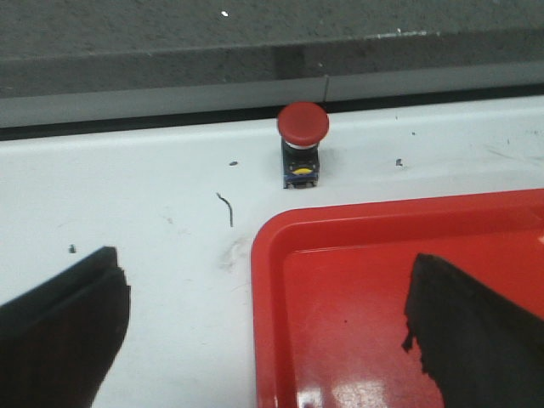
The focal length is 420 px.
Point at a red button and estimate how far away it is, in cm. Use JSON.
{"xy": [303, 122], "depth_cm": 30.1}
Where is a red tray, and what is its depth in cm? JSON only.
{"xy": [331, 268], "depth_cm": 32.3}
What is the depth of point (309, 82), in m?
0.360
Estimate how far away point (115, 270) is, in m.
0.090
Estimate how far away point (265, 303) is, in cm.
28.1
